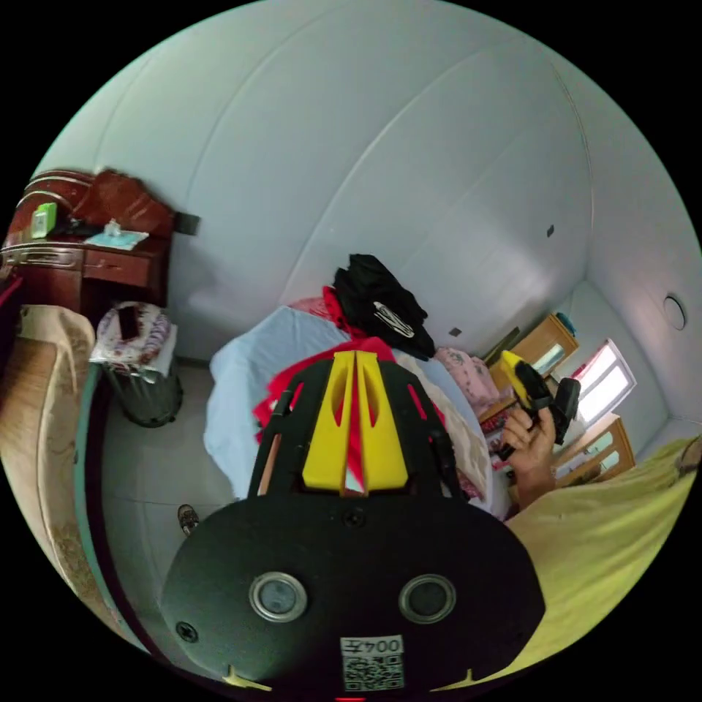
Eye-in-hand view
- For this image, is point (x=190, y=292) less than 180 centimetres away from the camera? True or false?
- True.
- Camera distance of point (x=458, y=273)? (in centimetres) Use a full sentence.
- Looking through the camera, point (x=458, y=273) is about 121.4 centimetres away.
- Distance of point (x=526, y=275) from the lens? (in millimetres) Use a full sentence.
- The z-distance from the camera to point (x=526, y=275) is 1361 millimetres.
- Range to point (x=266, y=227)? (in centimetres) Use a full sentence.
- From where the picture was taken, point (x=266, y=227) is about 70.1 centimetres away.
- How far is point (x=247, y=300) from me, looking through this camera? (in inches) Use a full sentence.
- The range from the camera to point (x=247, y=300) is 36.8 inches.
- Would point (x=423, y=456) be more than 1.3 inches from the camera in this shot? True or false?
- True.
